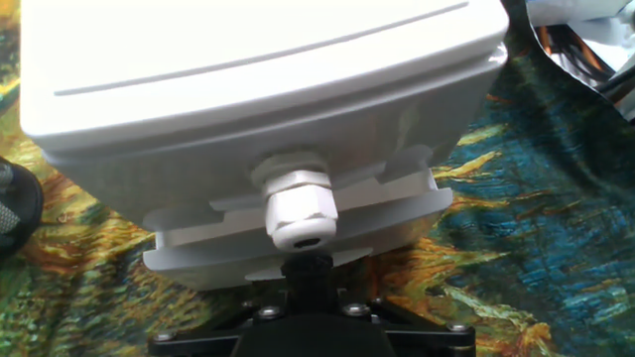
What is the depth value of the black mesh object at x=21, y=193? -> 33.6 centimeters
